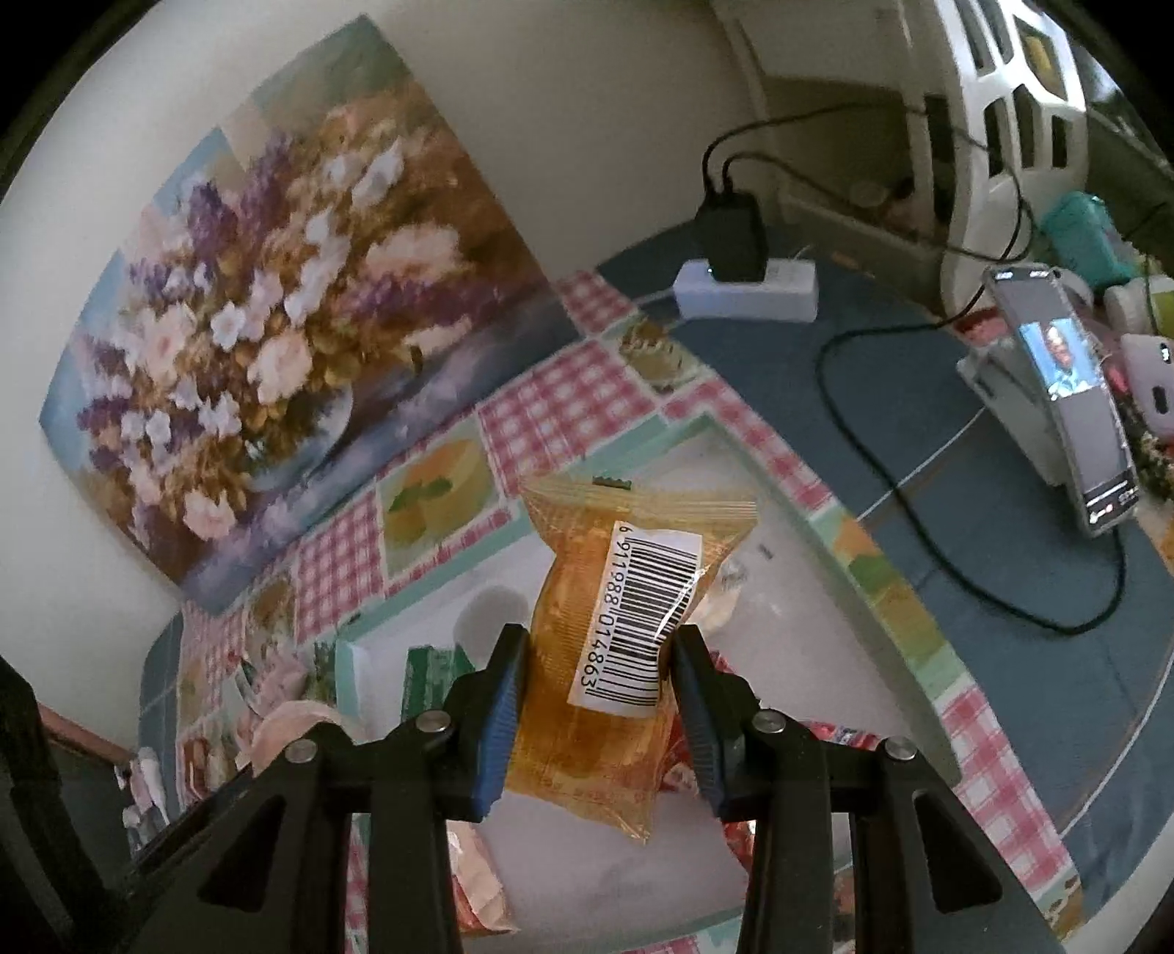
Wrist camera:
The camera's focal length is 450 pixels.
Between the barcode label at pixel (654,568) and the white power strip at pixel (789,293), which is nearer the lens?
The barcode label.
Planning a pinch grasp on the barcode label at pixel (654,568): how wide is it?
Approx. 20 millimetres.
